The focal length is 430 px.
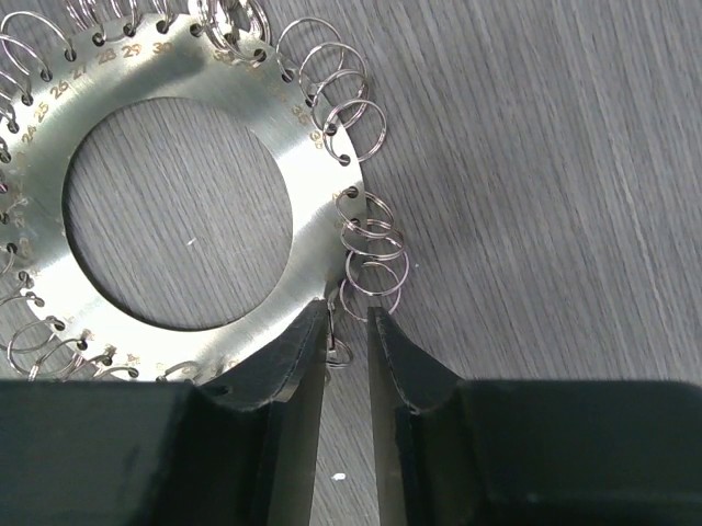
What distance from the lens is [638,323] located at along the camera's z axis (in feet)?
0.53

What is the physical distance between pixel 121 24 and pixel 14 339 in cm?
12.9

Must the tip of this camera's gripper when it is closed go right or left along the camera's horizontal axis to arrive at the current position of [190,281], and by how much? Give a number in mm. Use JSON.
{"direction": "left", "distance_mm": 60}

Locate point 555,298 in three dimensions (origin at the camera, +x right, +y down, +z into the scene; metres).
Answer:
(0.077, 0.014, 0.162)

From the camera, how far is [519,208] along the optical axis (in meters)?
0.15

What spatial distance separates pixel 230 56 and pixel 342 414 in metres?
0.14

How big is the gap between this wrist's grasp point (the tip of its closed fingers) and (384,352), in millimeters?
53

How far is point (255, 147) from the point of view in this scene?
154 mm

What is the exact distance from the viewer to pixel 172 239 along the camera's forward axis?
16.2 centimetres

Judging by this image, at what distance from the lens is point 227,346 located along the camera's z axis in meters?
0.17

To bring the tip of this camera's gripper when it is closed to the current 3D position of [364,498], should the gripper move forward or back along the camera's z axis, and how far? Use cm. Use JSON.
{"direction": "forward", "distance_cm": 3.3}

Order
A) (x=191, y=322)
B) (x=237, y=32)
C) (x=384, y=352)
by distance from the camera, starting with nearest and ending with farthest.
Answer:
(x=384, y=352) → (x=237, y=32) → (x=191, y=322)

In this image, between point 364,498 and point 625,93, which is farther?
point 364,498

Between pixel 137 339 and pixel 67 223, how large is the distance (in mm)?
52

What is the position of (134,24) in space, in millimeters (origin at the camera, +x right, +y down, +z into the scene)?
(-74, -81, 145)

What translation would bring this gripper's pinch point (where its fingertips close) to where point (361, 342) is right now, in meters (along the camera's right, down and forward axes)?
(0.006, 0.013, 0.018)

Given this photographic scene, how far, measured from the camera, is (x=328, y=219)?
0.16 metres

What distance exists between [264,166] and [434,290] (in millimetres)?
78

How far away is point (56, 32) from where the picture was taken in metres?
0.15

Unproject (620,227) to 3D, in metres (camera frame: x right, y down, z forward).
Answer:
(0.098, -0.013, 0.156)

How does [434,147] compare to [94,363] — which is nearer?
[434,147]

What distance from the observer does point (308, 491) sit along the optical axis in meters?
0.10

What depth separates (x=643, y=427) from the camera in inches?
1.27

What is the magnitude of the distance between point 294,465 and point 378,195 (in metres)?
0.10

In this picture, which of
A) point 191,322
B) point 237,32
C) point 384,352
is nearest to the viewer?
point 384,352

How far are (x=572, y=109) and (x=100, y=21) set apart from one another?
166mm

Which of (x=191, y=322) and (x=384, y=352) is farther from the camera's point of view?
(x=191, y=322)
